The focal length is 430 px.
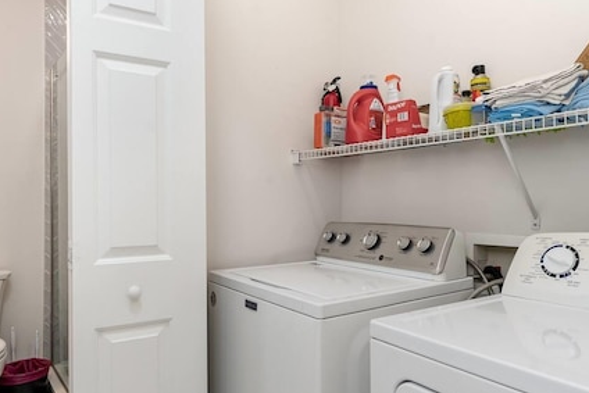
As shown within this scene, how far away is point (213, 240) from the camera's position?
1906mm

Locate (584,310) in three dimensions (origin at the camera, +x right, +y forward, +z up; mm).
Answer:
(738, 1061, -290)

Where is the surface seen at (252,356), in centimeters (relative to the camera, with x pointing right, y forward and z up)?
(-15, 146, -55)

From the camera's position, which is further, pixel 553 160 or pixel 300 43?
pixel 300 43

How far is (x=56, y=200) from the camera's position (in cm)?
263

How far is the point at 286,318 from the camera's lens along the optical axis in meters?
1.28

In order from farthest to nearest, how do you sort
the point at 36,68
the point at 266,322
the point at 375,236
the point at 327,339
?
the point at 36,68, the point at 375,236, the point at 266,322, the point at 327,339

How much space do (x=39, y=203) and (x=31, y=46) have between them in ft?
3.33

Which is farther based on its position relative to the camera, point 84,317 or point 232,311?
point 232,311

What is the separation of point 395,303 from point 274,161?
3.30 ft

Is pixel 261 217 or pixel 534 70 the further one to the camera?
pixel 261 217

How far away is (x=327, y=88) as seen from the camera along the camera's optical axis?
219cm

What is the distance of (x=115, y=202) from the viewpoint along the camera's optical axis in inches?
55.5

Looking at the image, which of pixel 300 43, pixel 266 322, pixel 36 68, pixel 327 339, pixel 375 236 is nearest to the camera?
pixel 327 339

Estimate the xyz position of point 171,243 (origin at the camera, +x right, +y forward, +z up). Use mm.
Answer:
(-431, 1502, -167)

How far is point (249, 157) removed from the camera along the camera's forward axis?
201 cm

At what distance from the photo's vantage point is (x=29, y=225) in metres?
2.80

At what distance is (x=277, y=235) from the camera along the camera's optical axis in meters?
2.07

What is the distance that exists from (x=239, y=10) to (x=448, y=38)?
942mm

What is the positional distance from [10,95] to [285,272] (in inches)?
88.8

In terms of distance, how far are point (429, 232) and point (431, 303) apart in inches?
11.2

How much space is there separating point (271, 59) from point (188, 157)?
809mm

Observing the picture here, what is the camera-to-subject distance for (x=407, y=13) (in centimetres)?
198
